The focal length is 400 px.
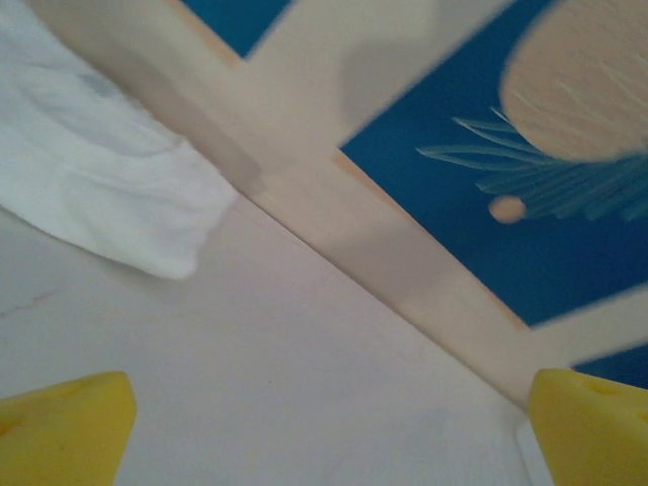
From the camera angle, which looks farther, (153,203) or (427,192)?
(427,192)

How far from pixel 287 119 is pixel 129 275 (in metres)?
0.210

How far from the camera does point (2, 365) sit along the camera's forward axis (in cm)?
23.6

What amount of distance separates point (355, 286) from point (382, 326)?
66 mm

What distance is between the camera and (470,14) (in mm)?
325

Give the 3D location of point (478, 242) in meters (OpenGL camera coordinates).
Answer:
(0.189, 0.000, -0.487)

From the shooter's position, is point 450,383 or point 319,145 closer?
point 319,145

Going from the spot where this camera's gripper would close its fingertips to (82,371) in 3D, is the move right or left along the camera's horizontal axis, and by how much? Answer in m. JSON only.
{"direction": "left", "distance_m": 0.164}

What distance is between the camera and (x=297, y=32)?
1.138 ft

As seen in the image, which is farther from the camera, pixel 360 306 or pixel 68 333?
pixel 360 306

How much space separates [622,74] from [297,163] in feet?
1.016

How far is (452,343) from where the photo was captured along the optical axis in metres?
0.629

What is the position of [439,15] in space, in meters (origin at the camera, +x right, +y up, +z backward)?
(0.096, 0.188, -0.328)

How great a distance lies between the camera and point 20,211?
28.6 centimetres

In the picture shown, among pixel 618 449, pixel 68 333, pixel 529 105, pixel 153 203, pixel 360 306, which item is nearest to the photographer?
pixel 618 449

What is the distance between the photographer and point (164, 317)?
0.325m

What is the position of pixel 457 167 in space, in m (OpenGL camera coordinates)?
(0.140, 0.079, -0.421)

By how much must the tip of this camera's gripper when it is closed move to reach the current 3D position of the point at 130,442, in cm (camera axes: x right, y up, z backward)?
(-13.1, -9.9, -16.9)

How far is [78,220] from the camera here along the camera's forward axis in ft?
1.008

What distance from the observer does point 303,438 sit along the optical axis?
1.187 feet

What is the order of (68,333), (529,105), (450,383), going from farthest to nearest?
1. (450,383)
2. (529,105)
3. (68,333)

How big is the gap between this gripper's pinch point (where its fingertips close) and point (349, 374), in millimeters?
376

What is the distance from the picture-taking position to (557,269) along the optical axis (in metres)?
0.504

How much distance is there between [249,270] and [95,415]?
1.118ft

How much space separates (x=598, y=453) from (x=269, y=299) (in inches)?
14.41

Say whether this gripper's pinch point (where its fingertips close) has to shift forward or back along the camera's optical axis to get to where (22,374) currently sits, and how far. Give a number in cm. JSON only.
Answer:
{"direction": "forward", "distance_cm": 14.7}

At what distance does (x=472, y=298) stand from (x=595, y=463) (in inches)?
20.01
